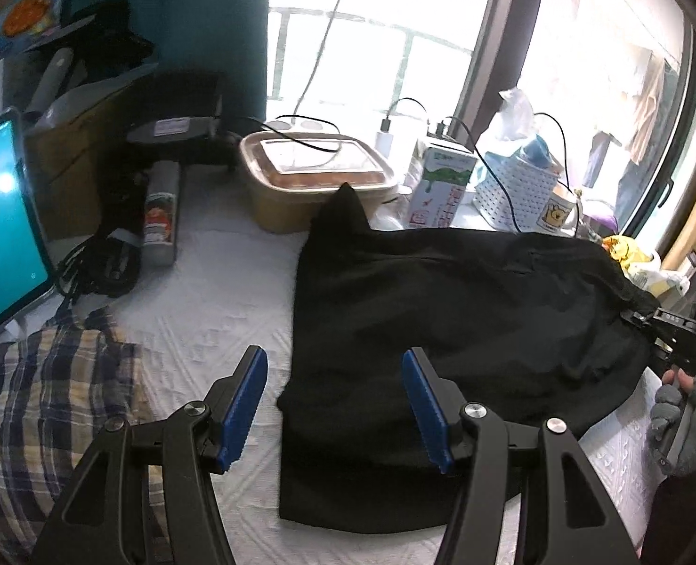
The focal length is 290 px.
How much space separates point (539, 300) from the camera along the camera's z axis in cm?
28.2

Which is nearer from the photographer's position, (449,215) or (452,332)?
(452,332)

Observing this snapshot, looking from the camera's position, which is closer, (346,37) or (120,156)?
(120,156)

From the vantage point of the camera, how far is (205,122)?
0.20 m

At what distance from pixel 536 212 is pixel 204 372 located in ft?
1.53

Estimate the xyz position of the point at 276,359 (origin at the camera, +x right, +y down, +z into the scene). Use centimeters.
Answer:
(-4.9, 5.3, 19.2)

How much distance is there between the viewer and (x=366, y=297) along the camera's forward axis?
22.6cm

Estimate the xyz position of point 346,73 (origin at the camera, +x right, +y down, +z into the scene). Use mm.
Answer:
(8, -1295, 1459)

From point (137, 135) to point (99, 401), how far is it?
21.5 cm

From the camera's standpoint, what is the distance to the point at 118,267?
0.624ft

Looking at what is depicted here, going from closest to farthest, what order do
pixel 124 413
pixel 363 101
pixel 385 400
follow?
pixel 124 413, pixel 385 400, pixel 363 101

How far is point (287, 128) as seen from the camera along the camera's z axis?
31.3cm

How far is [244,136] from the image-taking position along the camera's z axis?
28.4cm

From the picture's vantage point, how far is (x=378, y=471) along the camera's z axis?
0.14 metres

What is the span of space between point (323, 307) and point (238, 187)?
20.9 cm

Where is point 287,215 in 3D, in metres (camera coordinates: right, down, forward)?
(-0.055, -0.062, 0.259)

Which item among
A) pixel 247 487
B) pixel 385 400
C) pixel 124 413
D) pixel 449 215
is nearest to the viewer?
pixel 124 413

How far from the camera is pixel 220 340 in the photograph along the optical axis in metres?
0.19

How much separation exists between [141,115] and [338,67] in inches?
66.32

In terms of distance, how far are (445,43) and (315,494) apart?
7.064 feet

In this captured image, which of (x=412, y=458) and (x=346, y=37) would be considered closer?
(x=412, y=458)

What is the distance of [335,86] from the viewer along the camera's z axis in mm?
1515

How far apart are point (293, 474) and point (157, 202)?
22.6 centimetres
